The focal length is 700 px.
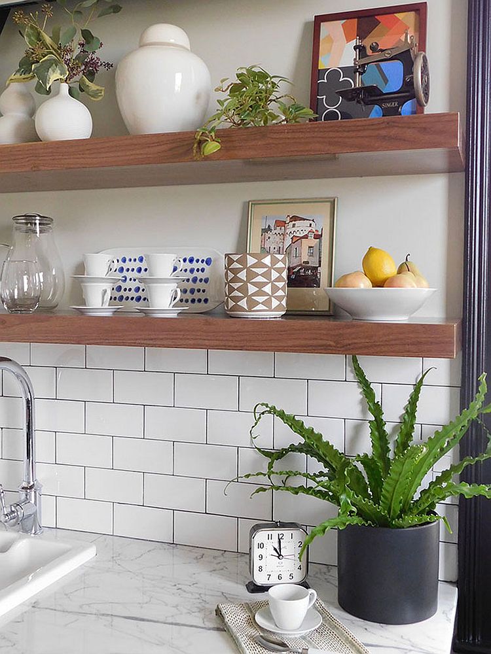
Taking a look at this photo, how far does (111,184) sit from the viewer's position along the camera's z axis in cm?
171

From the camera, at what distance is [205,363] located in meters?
1.70

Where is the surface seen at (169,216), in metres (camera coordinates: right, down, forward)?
(-0.19, -0.27, 1.73)

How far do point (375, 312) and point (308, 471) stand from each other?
0.48 meters

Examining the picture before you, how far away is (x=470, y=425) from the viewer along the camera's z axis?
149 cm

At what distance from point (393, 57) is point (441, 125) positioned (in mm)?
310

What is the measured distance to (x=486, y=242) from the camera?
147 cm

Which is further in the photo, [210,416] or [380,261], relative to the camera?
[210,416]

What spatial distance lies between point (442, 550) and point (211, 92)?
1162 mm

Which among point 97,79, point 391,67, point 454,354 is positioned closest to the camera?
point 454,354

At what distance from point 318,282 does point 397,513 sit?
53 cm

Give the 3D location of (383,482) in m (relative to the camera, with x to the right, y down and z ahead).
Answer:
(0.27, 0.30, 1.38)

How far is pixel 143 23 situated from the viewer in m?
1.74

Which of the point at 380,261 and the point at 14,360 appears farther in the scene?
the point at 14,360

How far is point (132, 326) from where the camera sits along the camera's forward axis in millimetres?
1436

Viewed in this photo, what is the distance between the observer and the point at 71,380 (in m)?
1.83

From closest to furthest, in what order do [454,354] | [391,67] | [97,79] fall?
[454,354] → [391,67] → [97,79]

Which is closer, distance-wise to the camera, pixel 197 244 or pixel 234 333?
pixel 234 333

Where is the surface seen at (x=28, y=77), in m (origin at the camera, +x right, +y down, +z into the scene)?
(-0.51, -0.58, 1.64)

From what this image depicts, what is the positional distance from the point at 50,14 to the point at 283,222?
2.40 feet

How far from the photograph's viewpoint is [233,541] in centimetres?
168

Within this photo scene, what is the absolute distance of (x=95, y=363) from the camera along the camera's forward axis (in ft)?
5.92

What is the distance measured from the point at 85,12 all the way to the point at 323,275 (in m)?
0.91
